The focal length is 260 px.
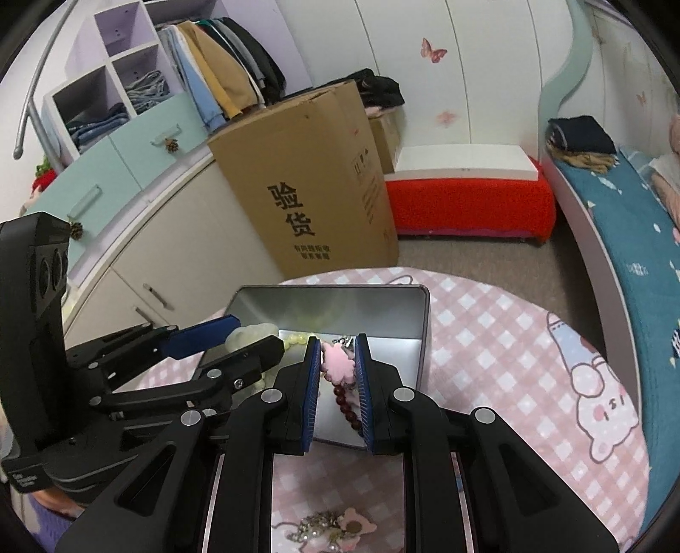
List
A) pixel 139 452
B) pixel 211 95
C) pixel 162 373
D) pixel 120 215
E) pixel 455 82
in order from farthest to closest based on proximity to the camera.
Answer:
pixel 455 82, pixel 211 95, pixel 120 215, pixel 162 373, pixel 139 452

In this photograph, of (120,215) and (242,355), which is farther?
(120,215)

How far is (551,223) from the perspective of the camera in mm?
866

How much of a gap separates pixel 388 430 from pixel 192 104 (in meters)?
1.133

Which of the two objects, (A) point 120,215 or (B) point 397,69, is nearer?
(A) point 120,215

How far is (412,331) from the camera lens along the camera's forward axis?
18.7 centimetres

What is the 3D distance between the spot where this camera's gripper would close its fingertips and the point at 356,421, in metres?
0.068

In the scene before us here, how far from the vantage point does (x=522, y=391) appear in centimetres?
13.9

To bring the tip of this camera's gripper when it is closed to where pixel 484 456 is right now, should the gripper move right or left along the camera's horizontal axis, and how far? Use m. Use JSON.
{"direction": "right", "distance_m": 0.035}

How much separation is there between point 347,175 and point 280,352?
0.659 m

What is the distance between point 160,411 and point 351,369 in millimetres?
89

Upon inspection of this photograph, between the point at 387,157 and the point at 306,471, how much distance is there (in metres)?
1.108

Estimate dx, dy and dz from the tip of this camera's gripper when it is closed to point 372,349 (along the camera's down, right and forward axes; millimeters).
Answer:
(15, 29, 74)

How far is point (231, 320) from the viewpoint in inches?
6.81

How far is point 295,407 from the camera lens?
7.2 cm

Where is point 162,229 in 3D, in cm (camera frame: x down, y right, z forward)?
(-16.1, -51.7, 65.6)

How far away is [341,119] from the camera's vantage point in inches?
25.06

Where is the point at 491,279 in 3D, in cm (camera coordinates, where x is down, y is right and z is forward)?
(-1.9, 67.7, 99.9)

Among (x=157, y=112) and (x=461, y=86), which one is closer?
(x=157, y=112)

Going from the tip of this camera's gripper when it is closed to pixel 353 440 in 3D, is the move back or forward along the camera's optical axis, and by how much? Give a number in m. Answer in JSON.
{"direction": "forward", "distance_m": 0.028}

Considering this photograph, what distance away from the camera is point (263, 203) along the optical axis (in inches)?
34.19

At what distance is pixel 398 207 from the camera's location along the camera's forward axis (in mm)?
1130

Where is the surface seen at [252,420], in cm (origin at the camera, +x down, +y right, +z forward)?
(3.8, -2.3, 6.3)

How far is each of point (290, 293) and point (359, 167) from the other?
68.3 centimetres

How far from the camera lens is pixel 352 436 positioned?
0.159 m

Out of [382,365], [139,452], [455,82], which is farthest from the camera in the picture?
[455,82]

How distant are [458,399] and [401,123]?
53.04 inches
